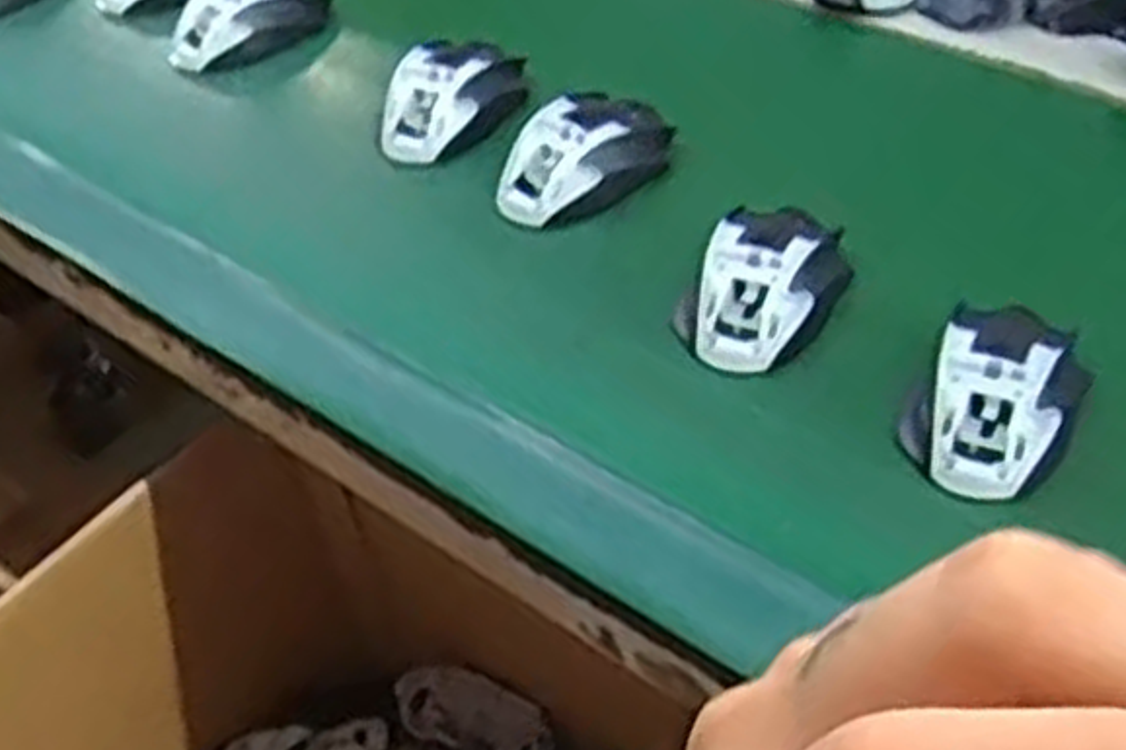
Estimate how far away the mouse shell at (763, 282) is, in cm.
71.5
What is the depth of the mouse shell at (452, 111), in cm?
86.2
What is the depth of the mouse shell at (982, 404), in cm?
64.4
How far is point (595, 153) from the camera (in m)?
0.786
